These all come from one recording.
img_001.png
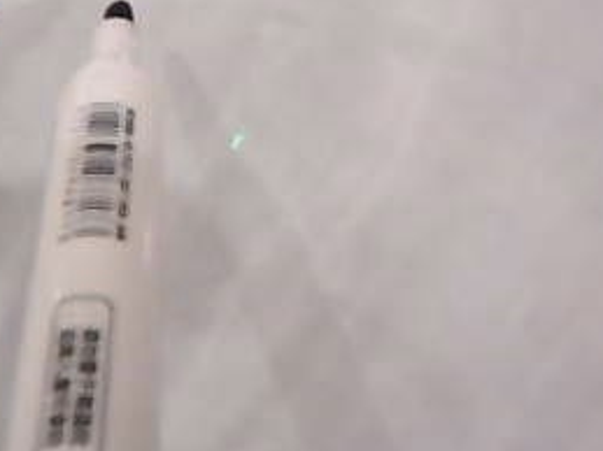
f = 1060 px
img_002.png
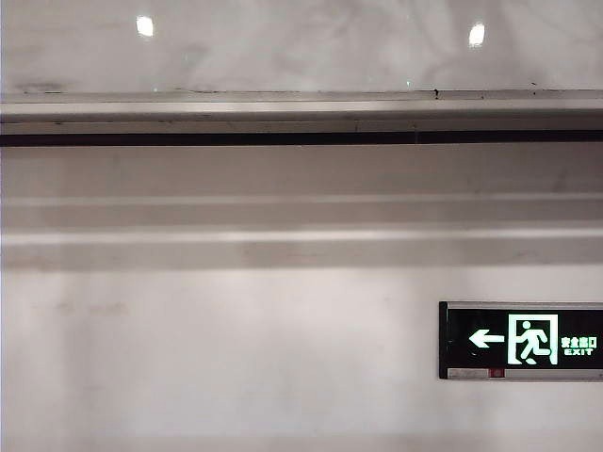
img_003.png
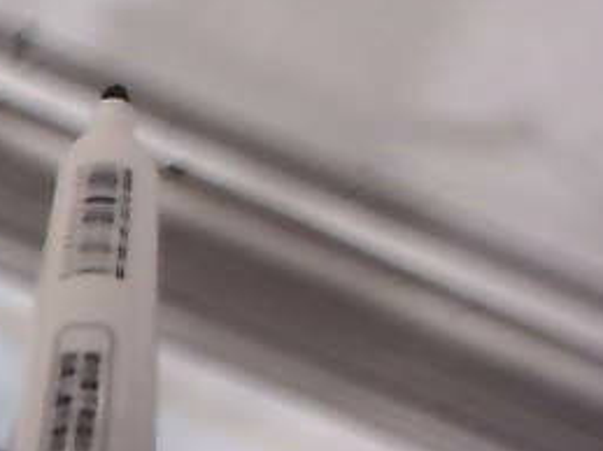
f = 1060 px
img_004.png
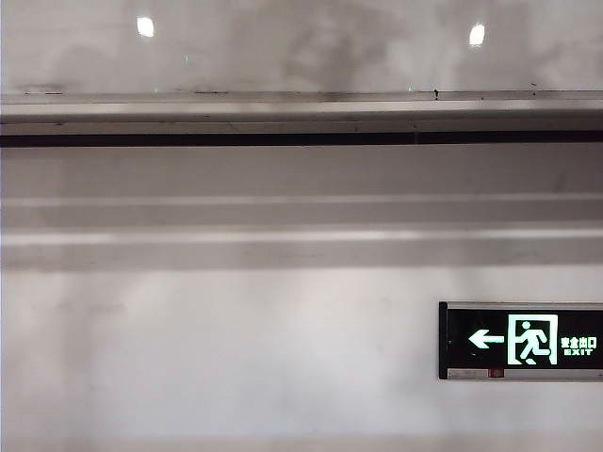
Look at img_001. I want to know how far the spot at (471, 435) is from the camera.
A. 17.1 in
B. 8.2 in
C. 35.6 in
B
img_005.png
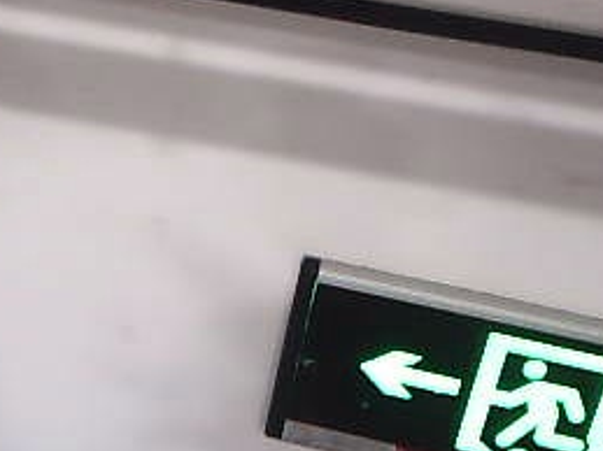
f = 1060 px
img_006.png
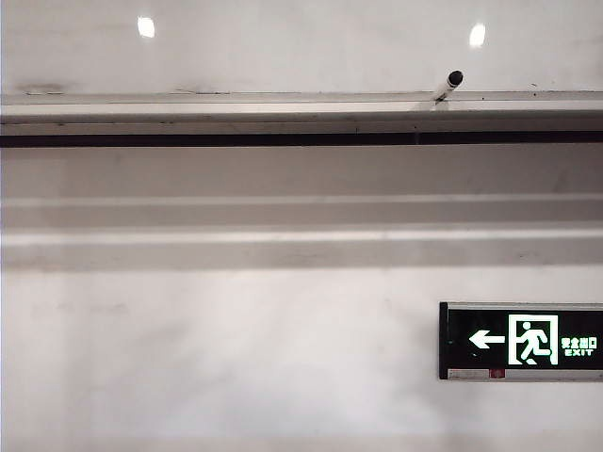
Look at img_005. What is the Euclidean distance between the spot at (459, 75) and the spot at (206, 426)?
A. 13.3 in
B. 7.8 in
B
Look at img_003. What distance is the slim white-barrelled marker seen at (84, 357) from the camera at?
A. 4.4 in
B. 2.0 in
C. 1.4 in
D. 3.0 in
A
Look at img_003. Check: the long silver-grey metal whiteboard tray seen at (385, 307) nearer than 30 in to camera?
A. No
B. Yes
B
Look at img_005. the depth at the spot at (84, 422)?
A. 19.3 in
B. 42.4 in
A
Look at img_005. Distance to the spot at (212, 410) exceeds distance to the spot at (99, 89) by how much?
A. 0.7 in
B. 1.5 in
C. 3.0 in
C
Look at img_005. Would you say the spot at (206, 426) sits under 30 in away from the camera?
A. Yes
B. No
A
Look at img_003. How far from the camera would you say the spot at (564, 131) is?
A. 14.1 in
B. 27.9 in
A
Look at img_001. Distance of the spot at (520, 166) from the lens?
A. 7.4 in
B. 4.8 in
A
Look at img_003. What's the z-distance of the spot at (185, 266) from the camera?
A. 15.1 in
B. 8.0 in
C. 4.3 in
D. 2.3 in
A
